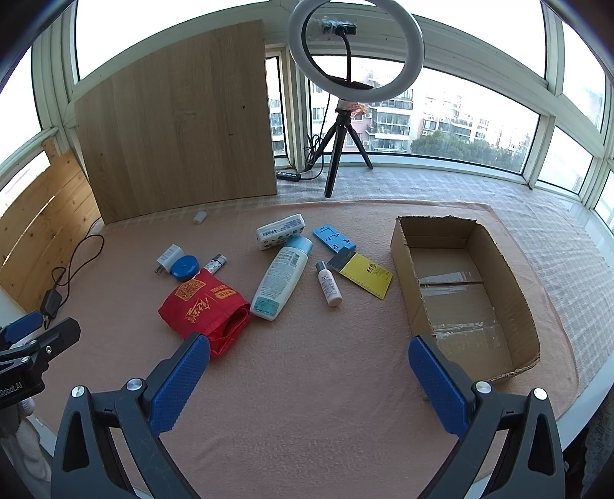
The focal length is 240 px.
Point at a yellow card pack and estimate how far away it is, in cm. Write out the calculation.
Pixel: (350, 264)
Edges: (335, 255), (388, 287)
Size in pixels = √((388 - 335)² + (287 - 255)²) = 62 px
Physical size ≈ 9.5 cm
Distance = focal length × physical size / size in pixels = 240 × 9.5 / 62 = 36.8 cm
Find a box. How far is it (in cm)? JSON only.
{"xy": [463, 297], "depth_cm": 30.4}
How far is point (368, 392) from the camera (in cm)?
23.8
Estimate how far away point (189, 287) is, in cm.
29.1
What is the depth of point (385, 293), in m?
0.325
